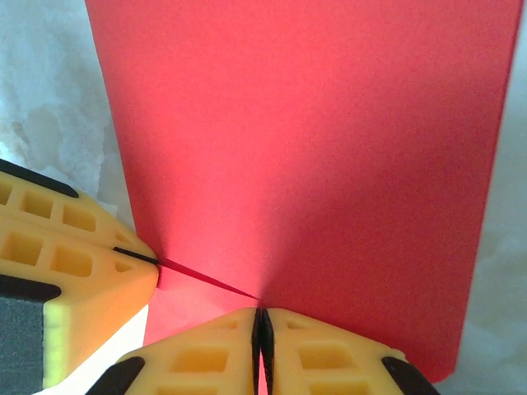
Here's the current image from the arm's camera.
Q: How long is a straight line from the fingertips to the red paper @ [308, 140]? Use a full sentence.
A: The red paper @ [308, 140] lies roughly 5.4cm from the fingertips.
